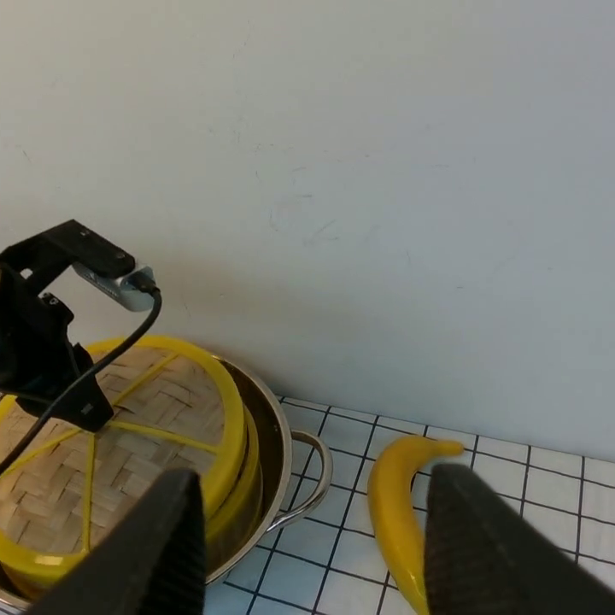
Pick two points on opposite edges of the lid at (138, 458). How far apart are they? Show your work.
Physical size ≈ 22.6 cm
Edges: (19, 572), (228, 374)
Size in the image = √((228 − 19)² + (572 − 374)²) = 288 px
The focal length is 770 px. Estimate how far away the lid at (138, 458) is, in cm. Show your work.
Depth = focal length × physical size ÷ size in the image = 770 × 22.6 ÷ 288 = 60.4 cm
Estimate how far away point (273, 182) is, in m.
0.622
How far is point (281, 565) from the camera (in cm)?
63.8
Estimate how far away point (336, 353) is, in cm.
72.4
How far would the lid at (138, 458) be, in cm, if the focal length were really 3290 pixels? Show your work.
Depth = focal length × physical size ÷ size in the image = 3290 × 22.6 ÷ 288 = 258.2 cm
